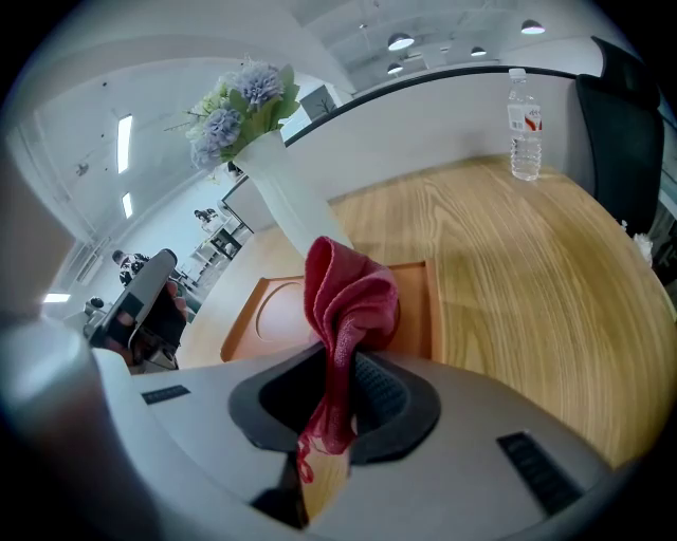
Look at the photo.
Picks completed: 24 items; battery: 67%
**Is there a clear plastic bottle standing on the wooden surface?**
Yes, there is.

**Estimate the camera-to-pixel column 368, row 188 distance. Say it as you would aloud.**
Four hundred seventy-nine millimetres.

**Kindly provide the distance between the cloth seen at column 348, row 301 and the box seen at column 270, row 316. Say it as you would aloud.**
One hundred thirty-nine millimetres.

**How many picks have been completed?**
24 items have been picked so far.

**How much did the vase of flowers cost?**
Can't tell from the photo.

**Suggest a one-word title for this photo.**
Gripper

